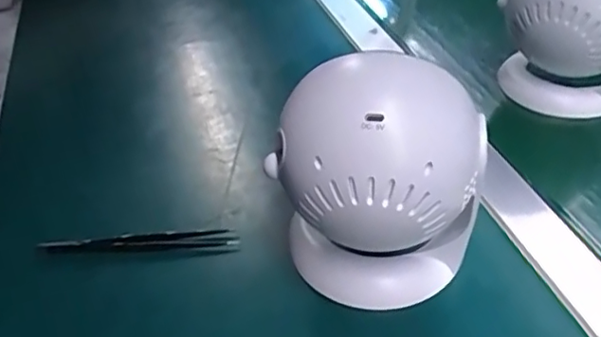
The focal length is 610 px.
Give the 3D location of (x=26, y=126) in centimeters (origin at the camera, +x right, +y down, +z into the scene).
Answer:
(-27.3, -4.2, 60.4)

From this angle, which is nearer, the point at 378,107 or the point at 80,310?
the point at 378,107

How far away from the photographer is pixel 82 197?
0.521 m

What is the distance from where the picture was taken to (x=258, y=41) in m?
0.654

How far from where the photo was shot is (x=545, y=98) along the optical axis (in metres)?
0.552

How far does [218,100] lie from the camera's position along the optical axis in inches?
22.34

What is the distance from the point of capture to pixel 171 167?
471 millimetres

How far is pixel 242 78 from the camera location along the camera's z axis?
1.966 ft

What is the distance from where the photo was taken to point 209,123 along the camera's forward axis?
526 millimetres

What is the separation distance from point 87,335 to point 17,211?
187 mm

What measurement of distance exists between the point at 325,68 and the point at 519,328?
0.183 m

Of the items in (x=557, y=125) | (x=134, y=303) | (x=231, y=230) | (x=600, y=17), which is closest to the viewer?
(x=134, y=303)

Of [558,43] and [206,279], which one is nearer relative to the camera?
[206,279]

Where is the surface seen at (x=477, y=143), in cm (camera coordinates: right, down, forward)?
(9.6, -1.4, 32.9)

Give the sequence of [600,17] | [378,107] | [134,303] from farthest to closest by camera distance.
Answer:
[600,17], [134,303], [378,107]

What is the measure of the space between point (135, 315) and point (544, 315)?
24.3 centimetres

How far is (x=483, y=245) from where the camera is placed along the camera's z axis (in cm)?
38.6

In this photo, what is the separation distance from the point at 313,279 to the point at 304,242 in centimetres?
2.8

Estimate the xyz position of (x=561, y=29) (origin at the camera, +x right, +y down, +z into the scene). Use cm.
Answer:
(20.5, -10.9, 47.8)

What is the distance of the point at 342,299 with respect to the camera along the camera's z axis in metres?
0.370

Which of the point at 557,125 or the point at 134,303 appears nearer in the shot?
the point at 134,303

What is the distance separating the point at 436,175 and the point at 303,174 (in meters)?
0.069

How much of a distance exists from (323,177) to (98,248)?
18.1 cm
